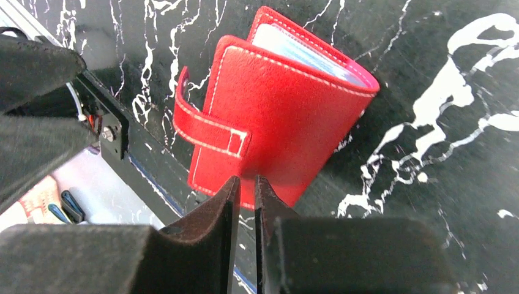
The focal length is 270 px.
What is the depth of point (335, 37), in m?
0.134
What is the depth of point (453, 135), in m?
0.120
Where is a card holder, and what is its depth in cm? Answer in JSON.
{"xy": [275, 120], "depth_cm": 12.8}
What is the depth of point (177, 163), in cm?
27.2
